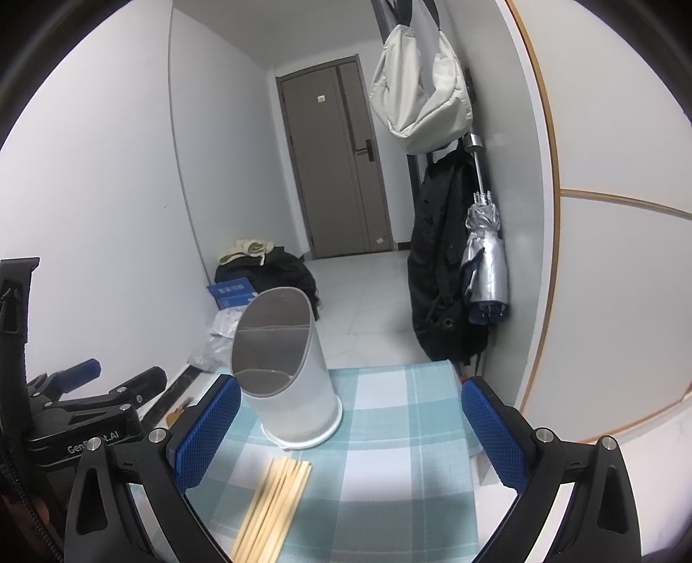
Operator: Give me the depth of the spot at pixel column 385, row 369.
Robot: 0.42 m
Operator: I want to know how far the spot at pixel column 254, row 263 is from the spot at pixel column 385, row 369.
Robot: 1.14 m
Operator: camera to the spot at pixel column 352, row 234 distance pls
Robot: 2.60 m
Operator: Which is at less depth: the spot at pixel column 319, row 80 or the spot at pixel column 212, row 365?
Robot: the spot at pixel column 212, row 365
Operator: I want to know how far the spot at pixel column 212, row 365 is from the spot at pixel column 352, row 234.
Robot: 1.88 m
